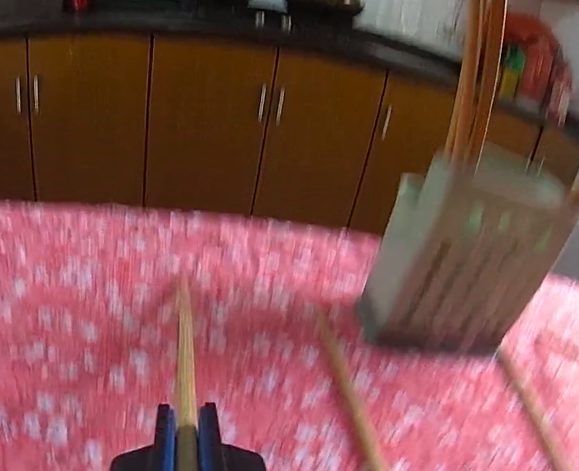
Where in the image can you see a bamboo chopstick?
[185, 347]

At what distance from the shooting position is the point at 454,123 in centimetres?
20.9

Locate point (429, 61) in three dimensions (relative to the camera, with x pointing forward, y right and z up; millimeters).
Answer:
(1894, 710, 851)

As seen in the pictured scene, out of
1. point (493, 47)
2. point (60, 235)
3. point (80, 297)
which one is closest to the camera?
point (493, 47)

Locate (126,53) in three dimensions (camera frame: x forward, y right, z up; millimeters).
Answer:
(1115, -439, 553)

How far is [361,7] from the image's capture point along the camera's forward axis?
141.2 centimetres

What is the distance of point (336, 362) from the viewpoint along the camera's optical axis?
0.268m

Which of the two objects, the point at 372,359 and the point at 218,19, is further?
the point at 218,19

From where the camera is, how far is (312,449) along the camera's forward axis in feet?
0.684

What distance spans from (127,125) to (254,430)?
120.9 centimetres

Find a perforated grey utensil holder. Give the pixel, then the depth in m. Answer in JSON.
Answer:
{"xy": [467, 270], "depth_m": 0.267}

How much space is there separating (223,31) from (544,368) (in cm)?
116.3

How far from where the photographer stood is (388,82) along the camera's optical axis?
1355mm

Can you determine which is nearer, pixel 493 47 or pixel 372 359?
pixel 493 47

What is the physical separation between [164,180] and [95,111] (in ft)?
1.059

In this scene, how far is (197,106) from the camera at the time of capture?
125.9 cm

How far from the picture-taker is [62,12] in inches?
52.37

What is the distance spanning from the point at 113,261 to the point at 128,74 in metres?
1.038

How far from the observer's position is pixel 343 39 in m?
1.472
